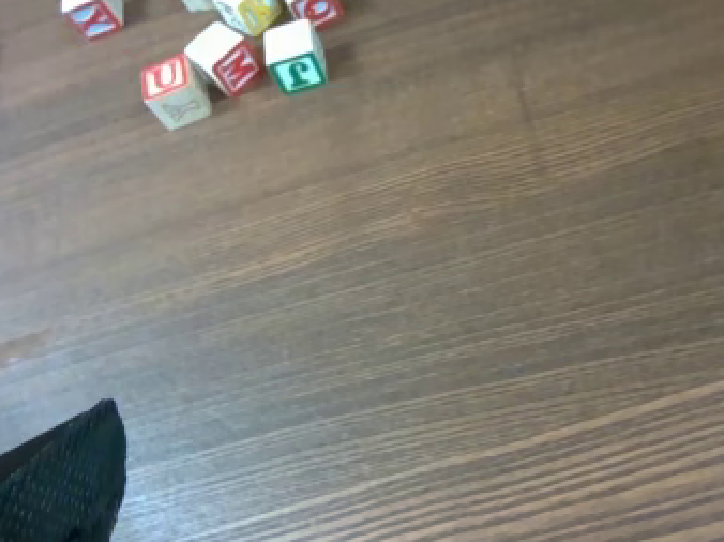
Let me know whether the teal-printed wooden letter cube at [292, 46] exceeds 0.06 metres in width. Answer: no
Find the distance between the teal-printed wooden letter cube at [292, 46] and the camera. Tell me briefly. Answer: The camera is separated from the teal-printed wooden letter cube at [292, 46] by 0.425 metres.
